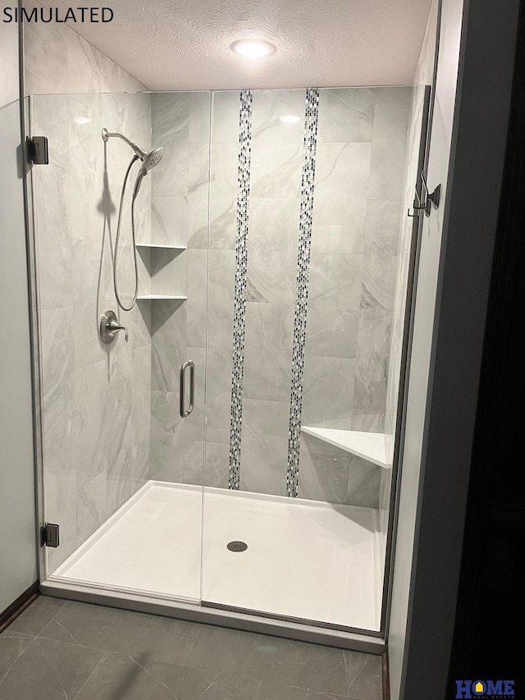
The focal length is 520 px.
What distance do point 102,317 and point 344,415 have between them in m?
1.31

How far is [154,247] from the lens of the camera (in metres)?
2.20

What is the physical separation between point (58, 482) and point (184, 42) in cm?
202

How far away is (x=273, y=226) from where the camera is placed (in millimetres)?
2666

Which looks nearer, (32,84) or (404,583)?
(404,583)

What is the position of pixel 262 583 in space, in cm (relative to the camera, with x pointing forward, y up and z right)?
(236, -106, 0)

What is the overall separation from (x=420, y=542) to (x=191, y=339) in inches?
53.2

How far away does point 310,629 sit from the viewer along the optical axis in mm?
2062

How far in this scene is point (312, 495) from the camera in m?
2.94

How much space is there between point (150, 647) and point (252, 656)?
0.39m

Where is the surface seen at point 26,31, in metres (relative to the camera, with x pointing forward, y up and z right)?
(1.96, 1.20, -0.89)

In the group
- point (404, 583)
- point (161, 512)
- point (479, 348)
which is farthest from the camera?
point (161, 512)

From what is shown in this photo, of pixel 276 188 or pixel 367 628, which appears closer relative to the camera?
pixel 367 628

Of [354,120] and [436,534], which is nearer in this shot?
[436,534]

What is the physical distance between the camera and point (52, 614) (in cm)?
215

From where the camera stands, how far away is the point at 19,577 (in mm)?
2152

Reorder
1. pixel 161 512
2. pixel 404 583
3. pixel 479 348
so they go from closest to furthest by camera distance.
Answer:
pixel 479 348 → pixel 404 583 → pixel 161 512

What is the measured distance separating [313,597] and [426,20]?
7.85 feet

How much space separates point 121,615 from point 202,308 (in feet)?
4.38

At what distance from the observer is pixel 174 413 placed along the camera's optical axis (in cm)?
231

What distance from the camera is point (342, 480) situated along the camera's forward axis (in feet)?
9.53

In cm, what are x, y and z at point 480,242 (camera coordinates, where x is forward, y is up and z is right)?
(108, 22, 45)

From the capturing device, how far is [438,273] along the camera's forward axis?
1159 millimetres
